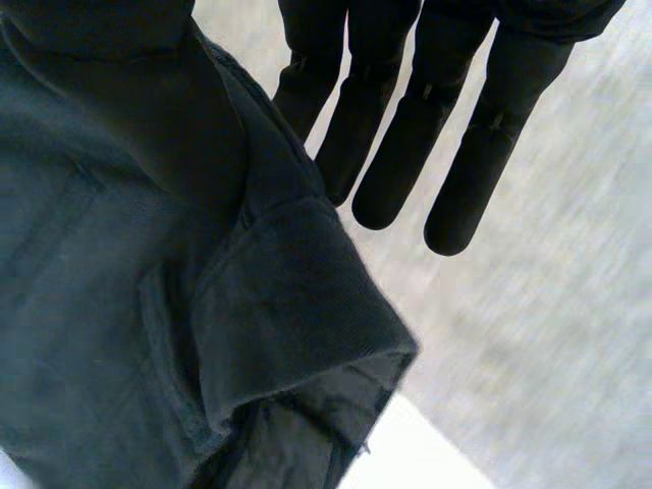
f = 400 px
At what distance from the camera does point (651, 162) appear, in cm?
approximately 48.6 cm
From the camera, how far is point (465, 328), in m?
approximately 0.598 m
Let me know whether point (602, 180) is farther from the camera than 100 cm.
no
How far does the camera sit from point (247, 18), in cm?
approximately 75.4 cm
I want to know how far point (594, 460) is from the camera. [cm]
approximately 53.5 cm
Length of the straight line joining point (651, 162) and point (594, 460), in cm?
approximately 39.7 cm
